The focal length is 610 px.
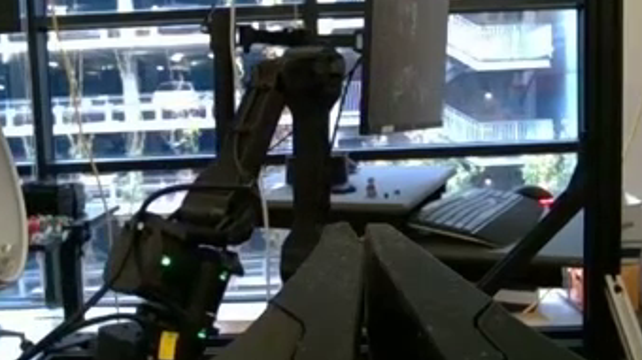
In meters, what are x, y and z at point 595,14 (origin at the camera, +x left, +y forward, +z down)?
(-0.331, 0.748, -0.202)

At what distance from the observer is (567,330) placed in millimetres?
850

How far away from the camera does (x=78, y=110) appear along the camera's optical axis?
11.001ft

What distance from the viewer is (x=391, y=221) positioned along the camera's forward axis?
116.9 centimetres

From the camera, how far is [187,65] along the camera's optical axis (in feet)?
11.029

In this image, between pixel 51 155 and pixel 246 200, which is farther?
pixel 51 155

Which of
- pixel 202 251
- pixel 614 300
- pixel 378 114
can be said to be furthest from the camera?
pixel 378 114

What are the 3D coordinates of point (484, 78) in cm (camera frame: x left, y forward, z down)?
(-93.3, 355.4, -59.0)

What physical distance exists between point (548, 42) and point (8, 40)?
3.043 metres

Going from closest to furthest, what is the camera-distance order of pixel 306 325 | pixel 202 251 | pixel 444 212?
1. pixel 306 325
2. pixel 202 251
3. pixel 444 212

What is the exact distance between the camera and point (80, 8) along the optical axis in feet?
10.647

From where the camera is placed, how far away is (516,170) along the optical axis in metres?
3.644

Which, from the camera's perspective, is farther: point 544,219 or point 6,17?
point 6,17

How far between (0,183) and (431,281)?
0.381 metres

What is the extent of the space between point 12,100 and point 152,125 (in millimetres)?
787

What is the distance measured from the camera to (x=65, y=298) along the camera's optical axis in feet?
7.487

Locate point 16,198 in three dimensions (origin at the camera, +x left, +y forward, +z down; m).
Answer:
(0.203, 0.394, 0.013)

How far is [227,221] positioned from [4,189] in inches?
9.55

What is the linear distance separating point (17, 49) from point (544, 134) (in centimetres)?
303.4

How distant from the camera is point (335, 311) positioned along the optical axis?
7.3 centimetres

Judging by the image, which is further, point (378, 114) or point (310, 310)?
point (378, 114)

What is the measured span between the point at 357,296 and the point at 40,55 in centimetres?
361.4

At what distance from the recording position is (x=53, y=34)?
3.252 m
